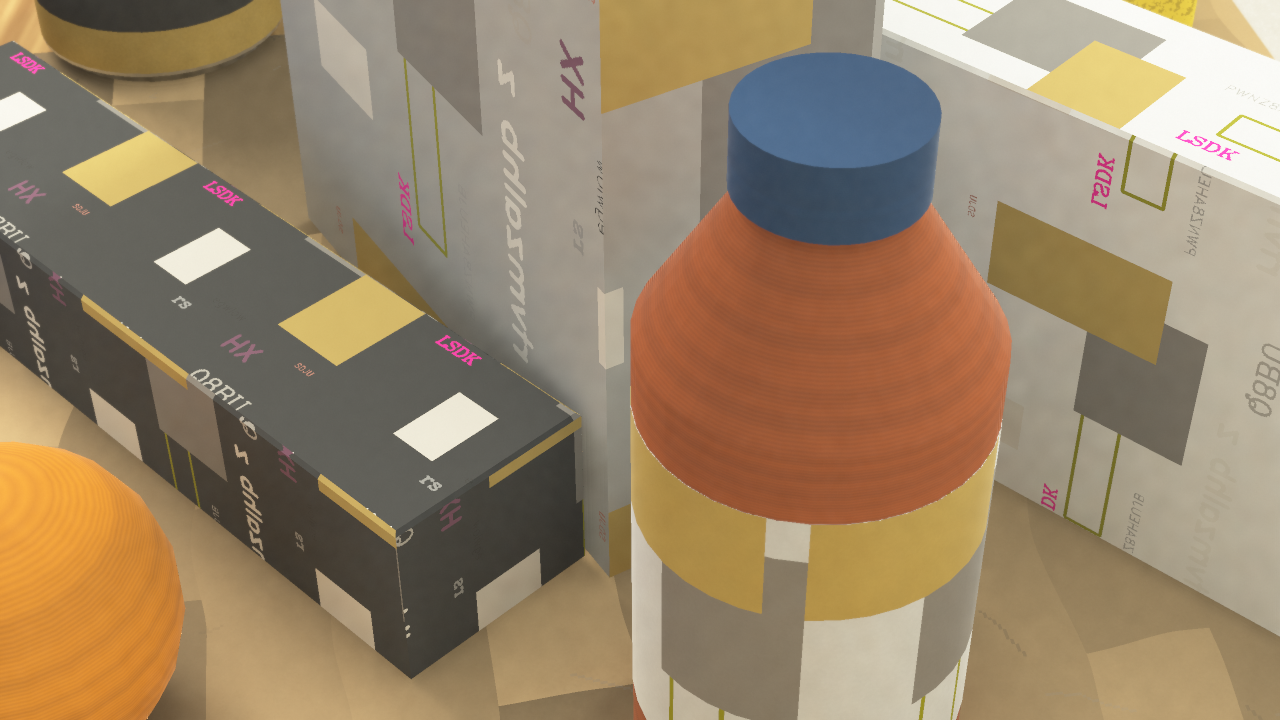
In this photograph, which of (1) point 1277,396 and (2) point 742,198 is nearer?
(2) point 742,198

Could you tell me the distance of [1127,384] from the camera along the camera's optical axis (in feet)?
1.270

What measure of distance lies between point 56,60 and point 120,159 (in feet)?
0.388

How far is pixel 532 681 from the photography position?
38.5 centimetres

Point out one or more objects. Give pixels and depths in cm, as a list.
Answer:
- box (276, 379): 39.3 cm

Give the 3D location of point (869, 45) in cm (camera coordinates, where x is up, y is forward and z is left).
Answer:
(5.5, 36.0, -4.0)

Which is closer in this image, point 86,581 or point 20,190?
point 86,581

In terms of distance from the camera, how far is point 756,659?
0.325 metres

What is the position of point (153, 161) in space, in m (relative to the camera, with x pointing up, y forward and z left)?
(0.043, 0.449, 0.105)

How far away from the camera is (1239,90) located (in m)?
0.370

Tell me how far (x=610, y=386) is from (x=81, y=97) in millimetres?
167

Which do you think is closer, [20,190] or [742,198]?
[742,198]

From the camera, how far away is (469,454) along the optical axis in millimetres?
376

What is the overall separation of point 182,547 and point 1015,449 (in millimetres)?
168

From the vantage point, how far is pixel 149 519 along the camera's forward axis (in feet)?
1.179

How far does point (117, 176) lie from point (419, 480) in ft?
0.394

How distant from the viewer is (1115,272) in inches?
14.80

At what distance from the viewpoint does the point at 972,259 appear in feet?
1.309
